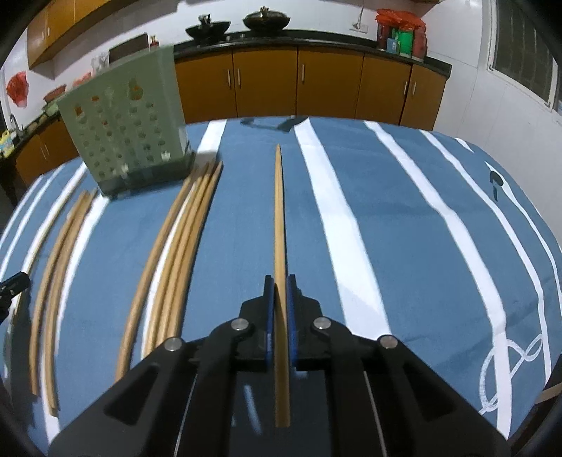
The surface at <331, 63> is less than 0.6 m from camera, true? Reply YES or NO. NO
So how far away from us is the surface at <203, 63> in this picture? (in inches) 37.1 in
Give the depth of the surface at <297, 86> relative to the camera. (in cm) 113.3 cm
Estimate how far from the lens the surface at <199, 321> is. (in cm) 12.2 cm
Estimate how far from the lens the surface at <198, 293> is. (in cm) 13.5 cm
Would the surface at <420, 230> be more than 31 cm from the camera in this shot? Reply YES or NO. NO
